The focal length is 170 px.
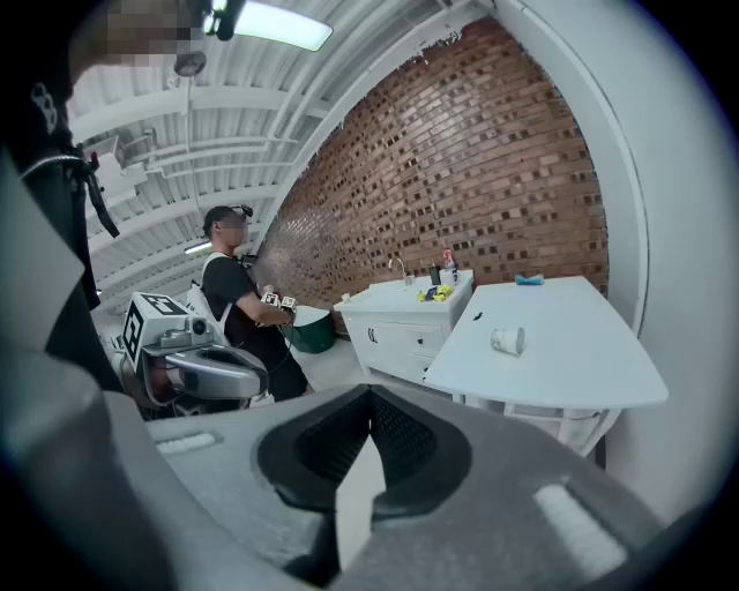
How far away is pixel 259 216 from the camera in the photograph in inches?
136.43

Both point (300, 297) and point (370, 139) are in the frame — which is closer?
point (370, 139)

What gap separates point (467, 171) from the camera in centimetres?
84.6

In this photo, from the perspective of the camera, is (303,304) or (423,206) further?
(303,304)

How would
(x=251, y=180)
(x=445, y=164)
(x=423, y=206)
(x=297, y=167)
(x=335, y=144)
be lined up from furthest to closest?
(x=251, y=180) → (x=297, y=167) → (x=335, y=144) → (x=423, y=206) → (x=445, y=164)

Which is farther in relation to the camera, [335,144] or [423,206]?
[335,144]

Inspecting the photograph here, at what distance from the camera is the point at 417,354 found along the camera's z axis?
1053 millimetres

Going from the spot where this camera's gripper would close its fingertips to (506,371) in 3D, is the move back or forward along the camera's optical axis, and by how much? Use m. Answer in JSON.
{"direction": "forward", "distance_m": 0.242}

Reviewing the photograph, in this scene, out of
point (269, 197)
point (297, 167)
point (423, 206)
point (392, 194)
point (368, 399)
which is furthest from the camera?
point (269, 197)

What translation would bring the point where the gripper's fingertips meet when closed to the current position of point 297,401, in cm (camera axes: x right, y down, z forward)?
(-3.3, 0.5, -2.4)

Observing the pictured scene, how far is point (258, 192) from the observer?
2416mm

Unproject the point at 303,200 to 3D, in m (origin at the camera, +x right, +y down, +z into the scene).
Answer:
(-0.898, -1.269, 2.077)

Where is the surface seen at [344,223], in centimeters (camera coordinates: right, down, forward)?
(-26.6, -74.6, 172.1)

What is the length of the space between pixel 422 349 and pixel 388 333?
256 millimetres

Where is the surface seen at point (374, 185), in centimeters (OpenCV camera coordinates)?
(3.6, -91.9, 131.6)

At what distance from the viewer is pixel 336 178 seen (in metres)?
1.557

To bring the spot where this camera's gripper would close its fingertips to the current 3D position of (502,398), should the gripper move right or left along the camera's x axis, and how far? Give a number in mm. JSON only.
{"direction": "right", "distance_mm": 292}

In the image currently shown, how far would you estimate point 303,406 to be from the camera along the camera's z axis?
7.7 centimetres

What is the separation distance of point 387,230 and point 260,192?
257.6cm

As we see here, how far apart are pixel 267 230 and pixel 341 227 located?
8.628 feet

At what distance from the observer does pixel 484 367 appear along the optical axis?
1.290ft

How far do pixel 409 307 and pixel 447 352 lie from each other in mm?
440

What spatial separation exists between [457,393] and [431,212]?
3.678 feet

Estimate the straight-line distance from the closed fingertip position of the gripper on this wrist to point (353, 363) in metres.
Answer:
1.975

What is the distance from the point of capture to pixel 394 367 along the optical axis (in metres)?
1.274

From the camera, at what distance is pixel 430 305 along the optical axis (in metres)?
0.844

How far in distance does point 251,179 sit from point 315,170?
1.376 meters
